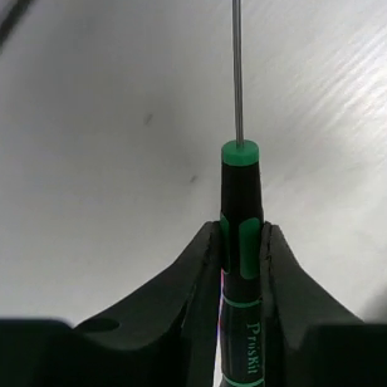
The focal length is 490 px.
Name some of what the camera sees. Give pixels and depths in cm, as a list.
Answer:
- thin screwdriver (239,181): 13.4 cm

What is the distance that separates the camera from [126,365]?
46 millimetres

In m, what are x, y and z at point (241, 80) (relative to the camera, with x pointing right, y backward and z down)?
(0.023, -0.225, -0.052)

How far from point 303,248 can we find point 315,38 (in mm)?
104

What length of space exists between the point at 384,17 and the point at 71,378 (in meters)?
0.218

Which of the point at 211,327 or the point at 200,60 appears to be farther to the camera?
the point at 200,60

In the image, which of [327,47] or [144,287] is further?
[327,47]

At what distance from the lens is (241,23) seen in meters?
0.220

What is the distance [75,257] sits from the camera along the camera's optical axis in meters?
0.264

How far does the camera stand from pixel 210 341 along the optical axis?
106 millimetres

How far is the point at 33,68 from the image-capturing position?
0.237 meters

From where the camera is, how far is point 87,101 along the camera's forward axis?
239 mm

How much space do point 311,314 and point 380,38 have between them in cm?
17.5

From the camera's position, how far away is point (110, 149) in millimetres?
245

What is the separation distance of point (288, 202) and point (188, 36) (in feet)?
0.302

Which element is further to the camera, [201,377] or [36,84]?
[36,84]

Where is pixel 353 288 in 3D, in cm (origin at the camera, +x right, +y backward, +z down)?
(8.4, -25.2, 5.0)

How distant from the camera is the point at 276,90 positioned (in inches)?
8.94
